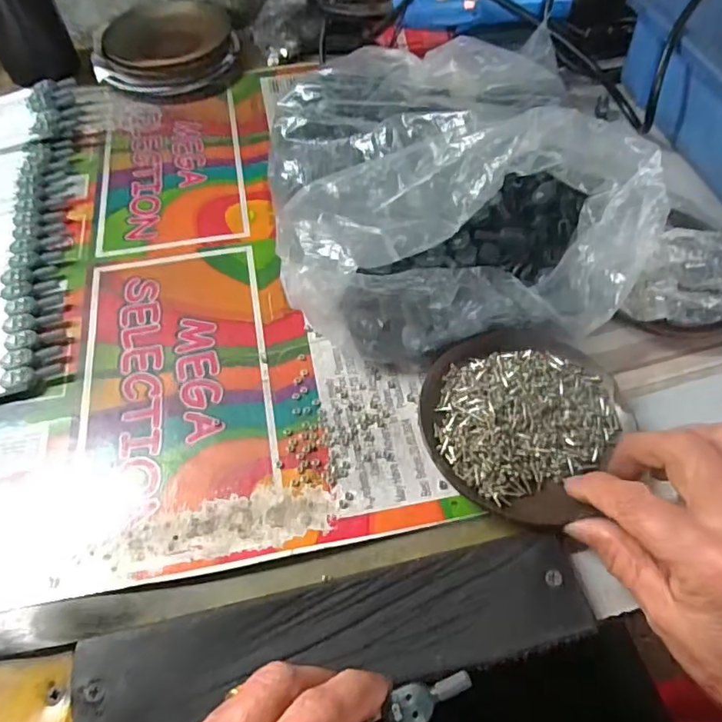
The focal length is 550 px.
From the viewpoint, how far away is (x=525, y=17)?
1.571 ft

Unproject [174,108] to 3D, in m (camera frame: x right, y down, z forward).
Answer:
(-0.164, -0.222, 0.493)

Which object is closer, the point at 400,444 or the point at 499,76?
the point at 400,444

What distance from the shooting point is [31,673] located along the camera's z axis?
23.8 cm

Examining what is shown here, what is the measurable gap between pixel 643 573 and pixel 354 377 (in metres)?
0.18

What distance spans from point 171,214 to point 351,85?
169 millimetres

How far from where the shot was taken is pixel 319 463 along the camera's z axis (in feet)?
0.97

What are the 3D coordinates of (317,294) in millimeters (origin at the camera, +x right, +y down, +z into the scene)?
(-25, -38, 315)

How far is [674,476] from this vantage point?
0.753ft

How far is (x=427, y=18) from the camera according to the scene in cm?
49.6

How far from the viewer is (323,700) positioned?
176 mm

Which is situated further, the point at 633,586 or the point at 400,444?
the point at 400,444

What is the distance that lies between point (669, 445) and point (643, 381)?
0.345 feet

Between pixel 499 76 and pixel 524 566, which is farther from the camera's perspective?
pixel 499 76

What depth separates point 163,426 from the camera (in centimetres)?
31.3

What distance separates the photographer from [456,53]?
1.421 feet

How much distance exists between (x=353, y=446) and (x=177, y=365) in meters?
0.12

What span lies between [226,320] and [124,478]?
117 mm

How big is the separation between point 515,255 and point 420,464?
166 millimetres

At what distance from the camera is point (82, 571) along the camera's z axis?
260 mm

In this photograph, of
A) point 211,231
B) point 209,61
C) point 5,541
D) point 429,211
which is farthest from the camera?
point 209,61

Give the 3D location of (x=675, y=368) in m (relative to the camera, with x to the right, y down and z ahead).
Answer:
(0.195, 0.005, 0.335)

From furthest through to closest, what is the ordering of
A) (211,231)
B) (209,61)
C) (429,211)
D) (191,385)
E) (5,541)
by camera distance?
(209,61) → (211,231) → (429,211) → (191,385) → (5,541)
